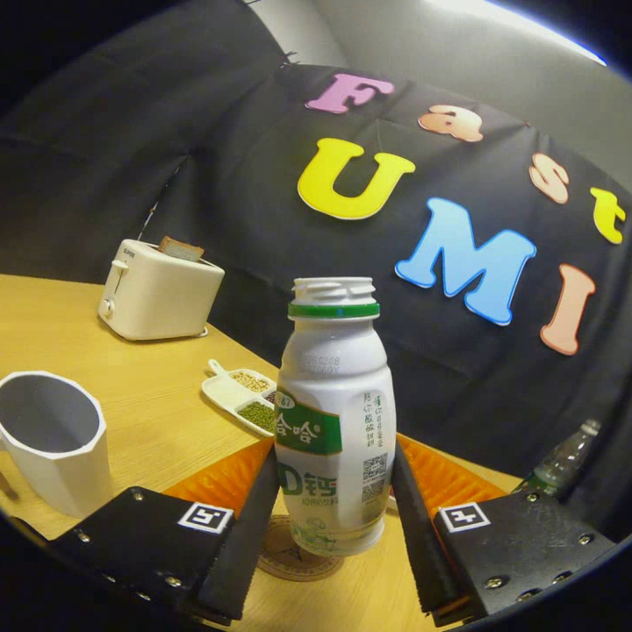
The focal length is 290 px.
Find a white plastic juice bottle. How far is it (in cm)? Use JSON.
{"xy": [337, 387], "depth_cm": 10.2}
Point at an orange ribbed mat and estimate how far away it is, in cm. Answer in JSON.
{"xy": [219, 483], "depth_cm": 9.0}
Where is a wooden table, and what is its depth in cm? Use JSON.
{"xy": [158, 412], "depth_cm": 29.3}
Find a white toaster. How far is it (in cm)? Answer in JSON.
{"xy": [158, 294], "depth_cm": 45.4}
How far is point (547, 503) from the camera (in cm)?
5.7
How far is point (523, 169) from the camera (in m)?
0.687
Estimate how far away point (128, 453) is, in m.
0.199
